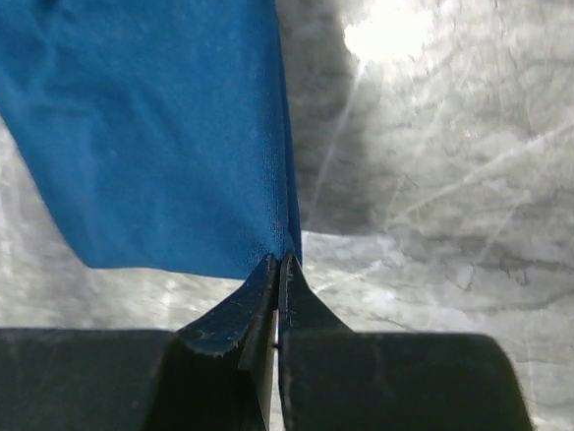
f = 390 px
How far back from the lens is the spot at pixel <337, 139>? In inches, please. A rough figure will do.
7 in
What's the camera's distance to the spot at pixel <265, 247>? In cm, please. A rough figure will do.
17 cm
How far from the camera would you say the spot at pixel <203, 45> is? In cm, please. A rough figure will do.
17 cm
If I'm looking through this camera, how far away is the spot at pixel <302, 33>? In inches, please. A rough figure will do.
6 in
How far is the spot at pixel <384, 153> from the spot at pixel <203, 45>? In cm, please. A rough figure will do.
9 cm
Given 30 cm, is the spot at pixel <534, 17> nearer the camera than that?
yes
